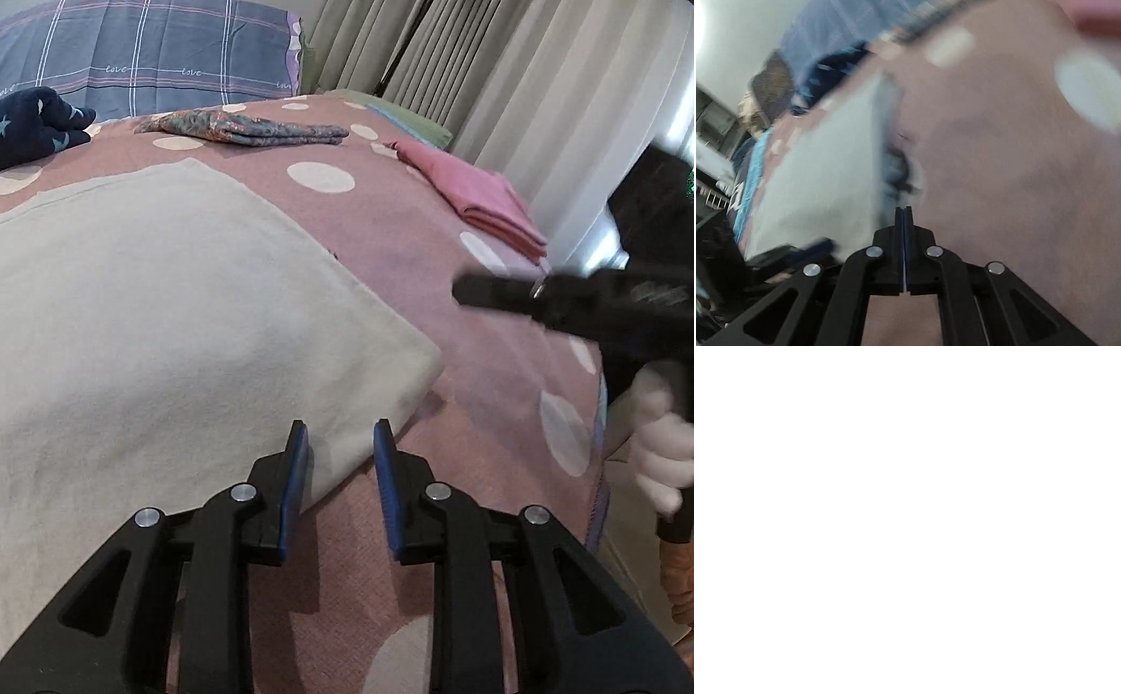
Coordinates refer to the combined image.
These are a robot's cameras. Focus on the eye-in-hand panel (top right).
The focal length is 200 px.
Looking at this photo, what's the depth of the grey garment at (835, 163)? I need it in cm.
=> 26.1 cm
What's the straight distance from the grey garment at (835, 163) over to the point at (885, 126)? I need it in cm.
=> 9.0 cm
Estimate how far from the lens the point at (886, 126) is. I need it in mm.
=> 232 mm
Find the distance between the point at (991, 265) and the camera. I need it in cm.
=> 7.0 cm
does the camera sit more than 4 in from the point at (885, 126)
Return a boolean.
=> true
